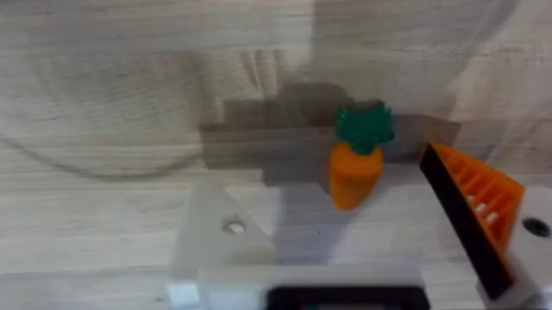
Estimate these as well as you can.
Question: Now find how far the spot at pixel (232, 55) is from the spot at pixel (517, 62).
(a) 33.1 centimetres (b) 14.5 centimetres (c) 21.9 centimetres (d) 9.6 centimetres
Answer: b

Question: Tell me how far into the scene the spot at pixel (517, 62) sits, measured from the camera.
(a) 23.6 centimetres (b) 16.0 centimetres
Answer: b

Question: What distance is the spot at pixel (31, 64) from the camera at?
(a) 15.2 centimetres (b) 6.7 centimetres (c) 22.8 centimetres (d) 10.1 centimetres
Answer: a

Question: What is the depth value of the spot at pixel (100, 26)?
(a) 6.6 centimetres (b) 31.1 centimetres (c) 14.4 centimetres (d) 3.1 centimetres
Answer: c

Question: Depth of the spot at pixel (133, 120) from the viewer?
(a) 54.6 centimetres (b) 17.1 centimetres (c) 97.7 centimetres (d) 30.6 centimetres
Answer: b

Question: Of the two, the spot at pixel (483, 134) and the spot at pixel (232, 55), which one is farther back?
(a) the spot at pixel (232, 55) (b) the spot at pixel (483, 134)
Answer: b

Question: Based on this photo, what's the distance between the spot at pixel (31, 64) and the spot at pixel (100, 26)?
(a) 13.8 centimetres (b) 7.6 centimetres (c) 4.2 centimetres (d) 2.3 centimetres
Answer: c

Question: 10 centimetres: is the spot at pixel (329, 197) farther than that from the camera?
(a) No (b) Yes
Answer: b

